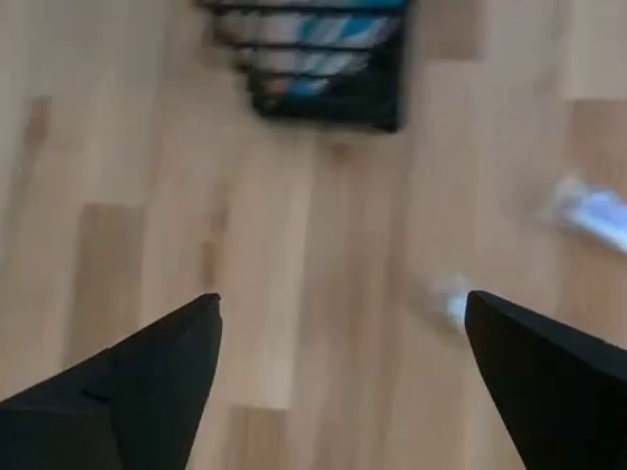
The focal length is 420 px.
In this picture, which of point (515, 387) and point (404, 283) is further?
point (404, 283)

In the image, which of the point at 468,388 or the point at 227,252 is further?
the point at 227,252

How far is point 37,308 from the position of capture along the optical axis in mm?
238

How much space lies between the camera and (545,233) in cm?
21.2

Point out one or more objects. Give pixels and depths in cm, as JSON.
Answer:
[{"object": "caddy", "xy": [323, 65], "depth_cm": 22.7}]

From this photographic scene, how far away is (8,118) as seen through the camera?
0.836ft

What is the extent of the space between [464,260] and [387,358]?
0.206 feet

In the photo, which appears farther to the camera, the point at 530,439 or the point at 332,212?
the point at 332,212

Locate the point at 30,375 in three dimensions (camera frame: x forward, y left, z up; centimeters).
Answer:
(23.4, 15.8, -7.9)

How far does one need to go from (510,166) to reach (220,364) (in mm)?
183

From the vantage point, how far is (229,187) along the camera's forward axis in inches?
9.18

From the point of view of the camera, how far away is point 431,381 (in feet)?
0.684

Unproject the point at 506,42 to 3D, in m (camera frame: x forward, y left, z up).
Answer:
(0.226, -0.103, 0.103)

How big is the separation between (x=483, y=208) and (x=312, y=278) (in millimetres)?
95

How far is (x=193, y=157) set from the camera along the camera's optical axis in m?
0.238

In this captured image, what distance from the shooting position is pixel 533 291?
0.684ft

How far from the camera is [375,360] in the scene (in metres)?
0.213

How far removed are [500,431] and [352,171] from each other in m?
0.147
